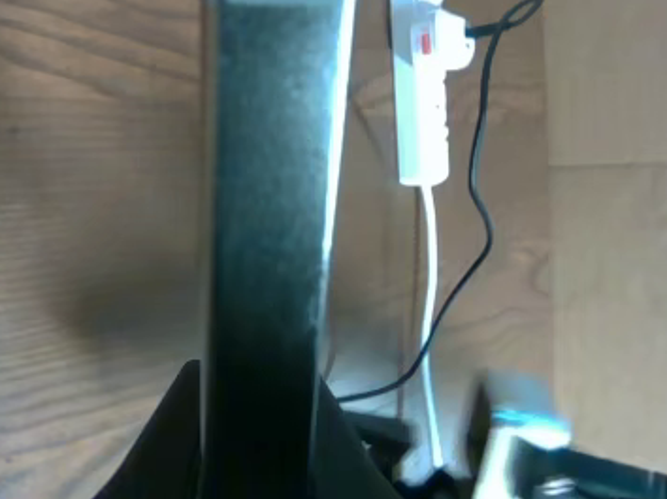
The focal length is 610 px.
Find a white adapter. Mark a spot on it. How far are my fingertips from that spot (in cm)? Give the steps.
Where the fingertips would meet: pixel (245, 395), depth ≈ 9.5 cm
White adapter: pixel (432, 46), depth ≈ 50.5 cm
Ahead = object depth - fingertip depth = 50.5 - 9.5 = 41.0 cm
Right of the fingertips ≈ 15.0 cm
Down from the fingertips ≈ -14.3 cm
Straight-line distance = √(ahead² + right² + down²) = √(41.0² + 15.0² + (-14.3)²) = 45.9 cm
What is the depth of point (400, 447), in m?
0.28
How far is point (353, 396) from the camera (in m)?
0.50
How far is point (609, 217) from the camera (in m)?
0.83
